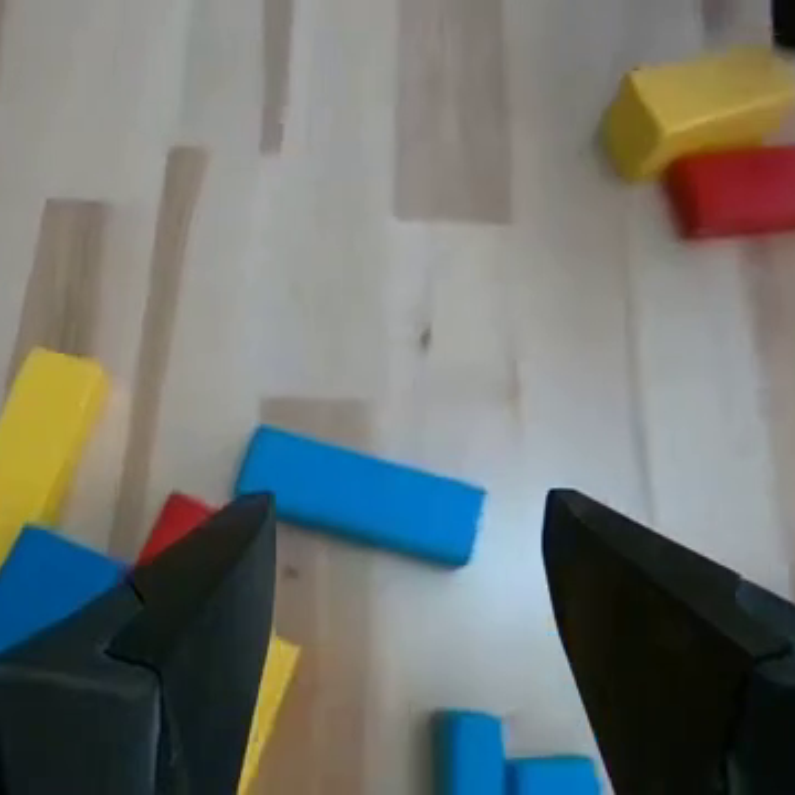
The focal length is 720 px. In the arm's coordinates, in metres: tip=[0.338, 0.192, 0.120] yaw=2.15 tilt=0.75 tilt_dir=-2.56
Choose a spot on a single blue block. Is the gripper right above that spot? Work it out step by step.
Single blue block: pixel (358, 495)
Spot straight below the gripper: (374, 608)
Offset right in the image ≈ -0.005 m
Offset up in the image ≈ 0.032 m
Image right, in the arm's axes = (cos(yaw), sin(yaw)) = (cos(2.15), sin(2.15)) = (-0.547, 0.837)
Image up, in the arm's axes = (-sin(yaw), cos(yaw)) = (-0.837, -0.547)
Move = offset right · image right + offset up · image up = -0.005 · (-0.547, 0.837) + 0.032 · (-0.837, -0.547) = (-0.024, -0.022) m
New position = tip + move = (0.338, 0.192) + (-0.024, -0.022) = (0.314, 0.170) m
Length of the move = √((-0.024)² + (-0.022)²) = 0.033 m
Lined up (within 0.02 m)? 0.033 ≥ 0.02, so no
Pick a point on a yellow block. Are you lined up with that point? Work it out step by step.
Yellow block: pixel (20, 464)
Spot straight below the gripper: (374, 608)
Offset right in the image ≈ -0.108 m
Offset up in the image ≈ 0.040 m
Image right, in the arm's axes = (cos(yaw), sin(yaw)) = (cos(2.15), sin(2.15)) = (-0.547, 0.837)
Image up, in the arm's axes = (-sin(yaw), cos(yaw)) = (-0.837, -0.547)
Move = offset right · image right + offset up · image up = -0.108 · (-0.547, 0.837) + 0.040 · (-0.837, -0.547) = (0.026, -0.112) m
New position = tip + move = (0.338, 0.192) + (0.026, -0.112) = (0.364, 0.080) m
Length of the move = √(0.026² + (-0.112)²) = 0.115 m
Lined up (within 0.02 m)? 0.115 ≥ 0.02, so no
